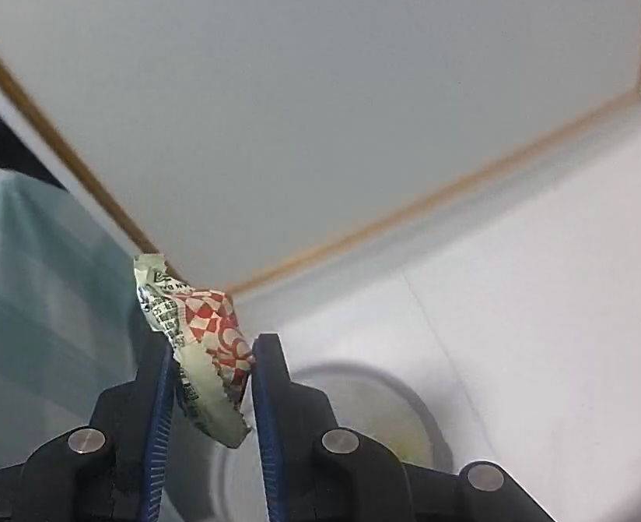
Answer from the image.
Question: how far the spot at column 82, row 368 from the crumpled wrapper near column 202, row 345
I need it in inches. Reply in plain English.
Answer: In the real scene, the spot at column 82, row 368 and the crumpled wrapper near column 202, row 345 are separated by 14.6in, point to point.

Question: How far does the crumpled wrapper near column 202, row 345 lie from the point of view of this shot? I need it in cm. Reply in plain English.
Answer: The estimated depth of the crumpled wrapper near column 202, row 345 from the camera is 12.0cm.

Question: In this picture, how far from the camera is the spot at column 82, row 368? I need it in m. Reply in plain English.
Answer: The distance from the camera to the spot at column 82, row 368 is 0.422m.

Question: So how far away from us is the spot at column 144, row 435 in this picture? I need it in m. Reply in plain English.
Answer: Looking through the camera, the spot at column 144, row 435 is about 0.080m away.

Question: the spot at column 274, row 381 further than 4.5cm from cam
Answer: Yep.

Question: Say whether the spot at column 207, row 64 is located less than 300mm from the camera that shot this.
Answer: Nope.

